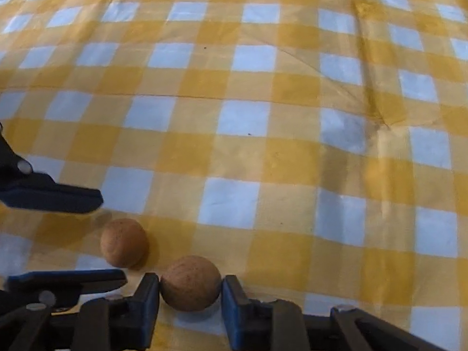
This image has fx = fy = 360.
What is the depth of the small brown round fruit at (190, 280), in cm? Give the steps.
Physical size ≈ 2.3 cm
Edges: (190, 255), (190, 311)
Size in the image = 311 - 255 = 56 px
Distance from the camera = focal length * physical size / size in the image = 360 * 2.3 / 56 = 14.8 cm
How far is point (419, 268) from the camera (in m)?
0.163
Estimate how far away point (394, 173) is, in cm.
18.7
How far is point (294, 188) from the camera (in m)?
0.190
